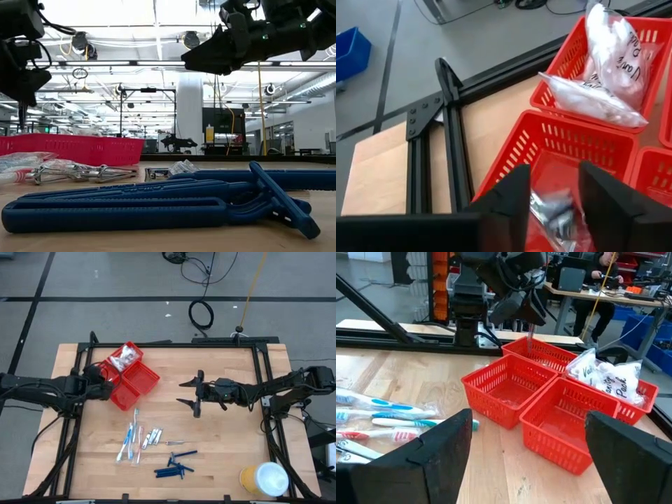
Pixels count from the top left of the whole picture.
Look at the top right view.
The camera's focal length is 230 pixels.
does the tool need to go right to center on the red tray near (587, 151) Yes.
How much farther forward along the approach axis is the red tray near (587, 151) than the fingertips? 11.2 centimetres.
